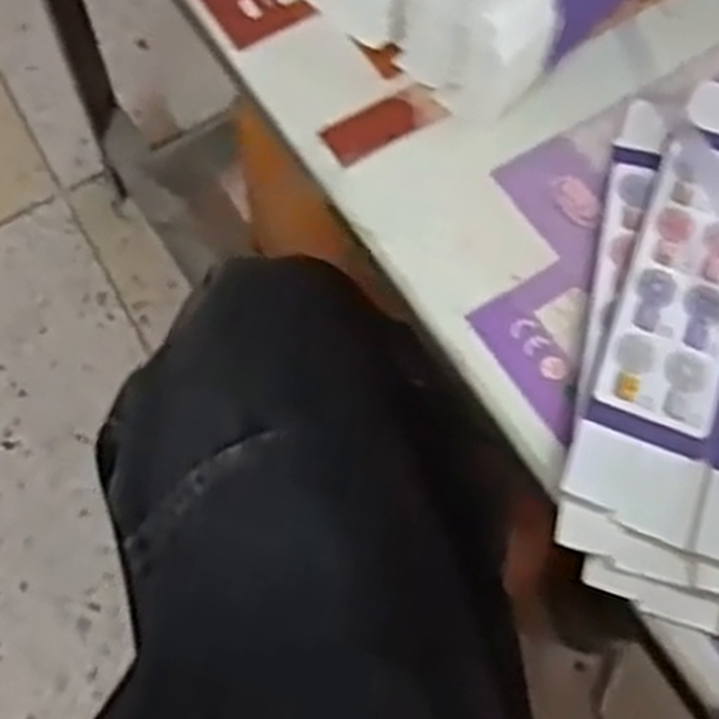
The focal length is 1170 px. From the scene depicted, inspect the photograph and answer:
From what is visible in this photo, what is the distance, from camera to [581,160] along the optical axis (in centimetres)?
46.7

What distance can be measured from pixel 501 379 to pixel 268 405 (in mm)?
111

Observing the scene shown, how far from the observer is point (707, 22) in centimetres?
49.5

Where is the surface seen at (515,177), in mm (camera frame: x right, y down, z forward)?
(62, -73, 465)

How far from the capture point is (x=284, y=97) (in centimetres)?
47.7

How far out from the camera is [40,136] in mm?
1295

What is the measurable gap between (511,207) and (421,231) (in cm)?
3.8

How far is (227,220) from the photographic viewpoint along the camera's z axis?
1.201 metres

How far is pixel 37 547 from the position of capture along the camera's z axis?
1121 mm

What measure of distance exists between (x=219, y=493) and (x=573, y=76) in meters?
0.230

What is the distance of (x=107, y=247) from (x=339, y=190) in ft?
2.671

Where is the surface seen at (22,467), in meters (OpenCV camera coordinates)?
(-0.327, 0.101, 1.150)

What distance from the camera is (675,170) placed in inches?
17.97

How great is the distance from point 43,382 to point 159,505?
708 mm

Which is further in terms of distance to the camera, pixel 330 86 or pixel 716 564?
pixel 330 86

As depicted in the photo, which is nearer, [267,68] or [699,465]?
[699,465]

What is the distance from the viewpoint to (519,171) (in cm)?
46.6

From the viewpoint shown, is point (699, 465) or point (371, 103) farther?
point (371, 103)

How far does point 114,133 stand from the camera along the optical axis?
1.155 m

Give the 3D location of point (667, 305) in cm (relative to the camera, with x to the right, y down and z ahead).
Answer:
(11.3, -2.1, 43.3)

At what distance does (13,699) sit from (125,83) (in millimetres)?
666
